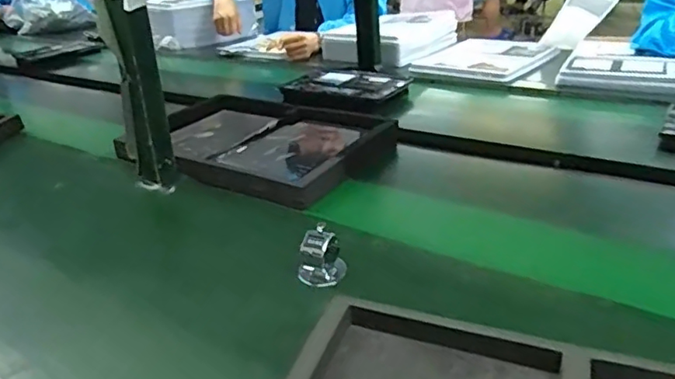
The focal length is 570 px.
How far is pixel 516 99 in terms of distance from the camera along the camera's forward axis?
1281 mm

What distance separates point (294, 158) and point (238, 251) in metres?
0.244

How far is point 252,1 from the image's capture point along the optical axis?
211.9 cm

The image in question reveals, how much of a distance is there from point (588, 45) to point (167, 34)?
1.282 metres

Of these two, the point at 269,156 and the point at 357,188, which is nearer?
the point at 269,156

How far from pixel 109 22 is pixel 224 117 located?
38.3 centimetres

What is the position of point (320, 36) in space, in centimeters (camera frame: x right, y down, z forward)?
(-5.4, -44.9, 163.0)

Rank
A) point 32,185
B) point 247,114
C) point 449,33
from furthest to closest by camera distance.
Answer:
1. point 449,33
2. point 247,114
3. point 32,185

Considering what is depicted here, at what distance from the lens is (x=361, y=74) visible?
1352 millimetres

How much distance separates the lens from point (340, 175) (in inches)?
34.95

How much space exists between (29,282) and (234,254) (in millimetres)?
253

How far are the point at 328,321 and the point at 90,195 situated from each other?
1.659 feet

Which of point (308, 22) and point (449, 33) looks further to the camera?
point (308, 22)

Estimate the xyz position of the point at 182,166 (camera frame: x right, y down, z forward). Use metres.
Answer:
(-0.254, -0.038, 0.898)

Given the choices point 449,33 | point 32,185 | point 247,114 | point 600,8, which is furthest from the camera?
point 449,33

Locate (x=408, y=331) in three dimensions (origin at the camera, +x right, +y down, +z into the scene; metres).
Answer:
(0.065, 0.134, 0.560)

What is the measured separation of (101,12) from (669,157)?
0.927 m

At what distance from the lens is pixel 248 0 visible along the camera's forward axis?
2.101 m

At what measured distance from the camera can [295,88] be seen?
1292mm

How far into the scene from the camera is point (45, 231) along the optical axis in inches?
29.98

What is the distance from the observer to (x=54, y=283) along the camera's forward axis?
2.162 ft

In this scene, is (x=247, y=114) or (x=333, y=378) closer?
(x=333, y=378)

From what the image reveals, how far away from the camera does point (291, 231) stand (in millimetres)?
763
